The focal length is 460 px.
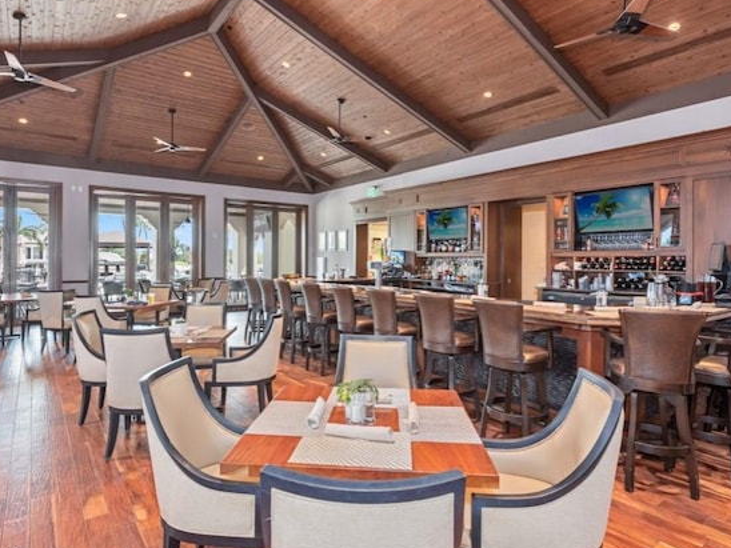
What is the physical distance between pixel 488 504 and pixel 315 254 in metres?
11.9

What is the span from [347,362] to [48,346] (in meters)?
6.91

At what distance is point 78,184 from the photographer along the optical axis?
9589 millimetres

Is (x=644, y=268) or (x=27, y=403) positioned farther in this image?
(x=644, y=268)

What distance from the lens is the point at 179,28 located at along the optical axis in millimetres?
6511

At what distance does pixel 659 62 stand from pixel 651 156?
1.13 meters

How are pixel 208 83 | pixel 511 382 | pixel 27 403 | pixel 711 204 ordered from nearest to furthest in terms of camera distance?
pixel 511 382, pixel 27 403, pixel 711 204, pixel 208 83

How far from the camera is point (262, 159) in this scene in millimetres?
11360

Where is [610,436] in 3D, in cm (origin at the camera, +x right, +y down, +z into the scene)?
(81, 53, 156)

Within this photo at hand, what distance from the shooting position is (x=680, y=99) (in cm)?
592

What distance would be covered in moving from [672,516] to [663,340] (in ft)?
3.23

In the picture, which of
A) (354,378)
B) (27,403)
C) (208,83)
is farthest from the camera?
(208,83)

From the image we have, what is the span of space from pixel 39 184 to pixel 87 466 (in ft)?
27.3

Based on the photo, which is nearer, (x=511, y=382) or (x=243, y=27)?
(x=511, y=382)

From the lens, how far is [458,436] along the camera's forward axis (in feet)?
6.16

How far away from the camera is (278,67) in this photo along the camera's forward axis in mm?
7810

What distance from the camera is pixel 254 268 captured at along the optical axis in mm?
12604

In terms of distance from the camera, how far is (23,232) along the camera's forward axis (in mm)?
9239

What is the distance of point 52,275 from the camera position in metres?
9.48

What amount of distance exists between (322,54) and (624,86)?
440 centimetres

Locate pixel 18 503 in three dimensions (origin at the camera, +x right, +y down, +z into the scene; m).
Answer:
(-2.06, 1.35, 2.70)

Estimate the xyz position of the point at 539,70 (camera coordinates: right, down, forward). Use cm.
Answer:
(238, -280, 627)

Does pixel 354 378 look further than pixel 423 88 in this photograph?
No
